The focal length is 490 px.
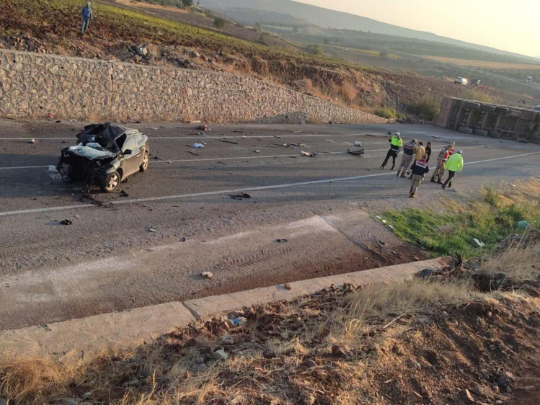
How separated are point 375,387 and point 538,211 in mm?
15632

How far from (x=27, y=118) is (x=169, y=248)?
1324 centimetres

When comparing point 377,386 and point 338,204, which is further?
point 338,204

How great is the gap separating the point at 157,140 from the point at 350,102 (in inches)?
994

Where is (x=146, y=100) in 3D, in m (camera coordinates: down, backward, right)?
(-5.05, -23.81, -6.11)

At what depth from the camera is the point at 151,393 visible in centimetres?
440

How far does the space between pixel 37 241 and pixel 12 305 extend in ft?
8.13

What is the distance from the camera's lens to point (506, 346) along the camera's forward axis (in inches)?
237

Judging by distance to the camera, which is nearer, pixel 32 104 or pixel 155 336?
pixel 155 336

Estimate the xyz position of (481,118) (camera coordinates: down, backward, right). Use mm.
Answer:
(-7343, -43143, 18433)

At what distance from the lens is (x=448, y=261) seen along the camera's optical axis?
1169cm

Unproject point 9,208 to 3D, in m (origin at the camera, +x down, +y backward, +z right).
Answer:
(0.13, -10.49, -5.74)

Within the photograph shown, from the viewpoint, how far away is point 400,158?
2485 centimetres

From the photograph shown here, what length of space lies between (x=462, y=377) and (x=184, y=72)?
75.8 ft

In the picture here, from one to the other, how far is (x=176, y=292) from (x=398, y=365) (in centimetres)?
420

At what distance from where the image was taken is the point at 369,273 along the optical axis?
10149 mm

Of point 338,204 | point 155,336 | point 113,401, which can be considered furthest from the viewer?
point 338,204

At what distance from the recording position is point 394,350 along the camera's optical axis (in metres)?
5.48

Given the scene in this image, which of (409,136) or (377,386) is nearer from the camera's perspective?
(377,386)

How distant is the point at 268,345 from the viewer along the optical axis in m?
5.81

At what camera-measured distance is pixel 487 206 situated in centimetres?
1754

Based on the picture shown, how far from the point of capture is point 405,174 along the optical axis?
20.8 m

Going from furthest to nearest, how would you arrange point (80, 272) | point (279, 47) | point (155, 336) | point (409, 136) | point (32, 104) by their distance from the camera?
point (279, 47)
point (409, 136)
point (32, 104)
point (80, 272)
point (155, 336)
